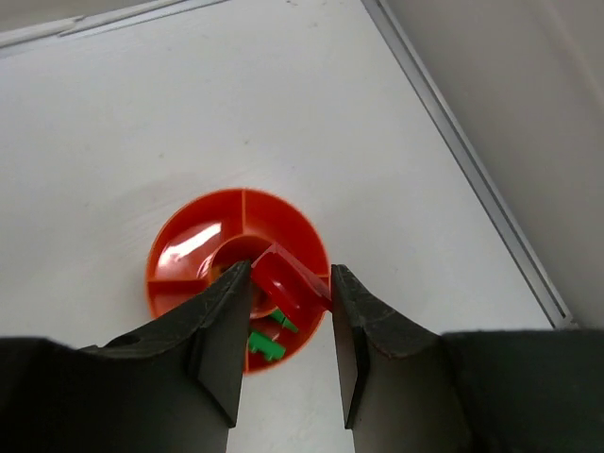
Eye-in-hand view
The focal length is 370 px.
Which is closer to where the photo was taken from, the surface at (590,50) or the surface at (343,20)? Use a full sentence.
Of the surface at (343,20) and the surface at (590,50), the one nearer the lens is the surface at (590,50).
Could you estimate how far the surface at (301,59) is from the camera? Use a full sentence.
The surface at (301,59) appears at a camera distance of 46.8 cm.
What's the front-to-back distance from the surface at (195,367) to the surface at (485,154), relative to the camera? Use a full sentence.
Taking the surface at (195,367) as the reference, the surface at (485,154) is farther away by 49.8 cm.
